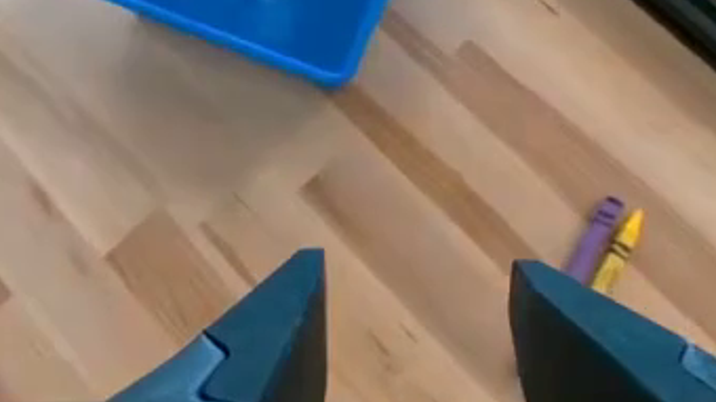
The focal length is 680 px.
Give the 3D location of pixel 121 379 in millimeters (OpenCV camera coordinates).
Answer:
(-112, 84, 329)

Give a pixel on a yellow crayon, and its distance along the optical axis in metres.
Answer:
[618, 253], 0.308 metres

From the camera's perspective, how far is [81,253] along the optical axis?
340mm

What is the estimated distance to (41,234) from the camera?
344 mm

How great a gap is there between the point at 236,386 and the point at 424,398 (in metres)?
0.263

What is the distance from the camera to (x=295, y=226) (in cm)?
33.2

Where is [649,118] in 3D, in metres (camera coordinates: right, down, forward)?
(0.139, -0.039, 0.322)

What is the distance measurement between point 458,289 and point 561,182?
7.1 cm

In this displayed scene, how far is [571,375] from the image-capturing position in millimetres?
83

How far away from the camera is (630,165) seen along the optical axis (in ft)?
1.049

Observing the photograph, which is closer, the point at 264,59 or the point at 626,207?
the point at 264,59

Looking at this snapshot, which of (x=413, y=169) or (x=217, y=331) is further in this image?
(x=413, y=169)

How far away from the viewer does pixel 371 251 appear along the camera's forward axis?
327 millimetres

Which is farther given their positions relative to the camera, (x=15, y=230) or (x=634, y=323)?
(x=15, y=230)

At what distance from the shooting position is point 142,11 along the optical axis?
0.293 metres

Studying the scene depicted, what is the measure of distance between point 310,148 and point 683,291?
186mm

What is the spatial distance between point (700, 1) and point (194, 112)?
0.250m

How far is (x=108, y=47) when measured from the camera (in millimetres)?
356
